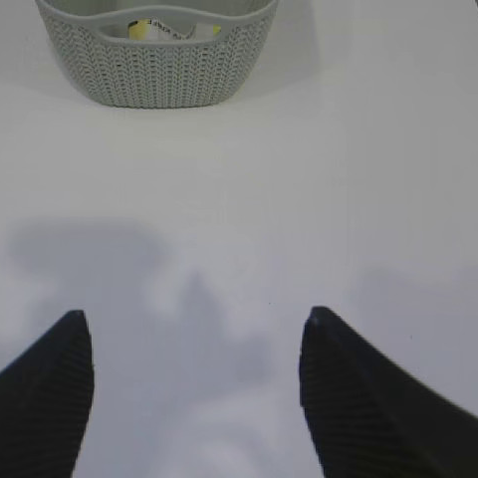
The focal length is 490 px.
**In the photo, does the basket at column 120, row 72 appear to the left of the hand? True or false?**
True.

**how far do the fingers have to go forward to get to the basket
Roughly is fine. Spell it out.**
Nine inches.

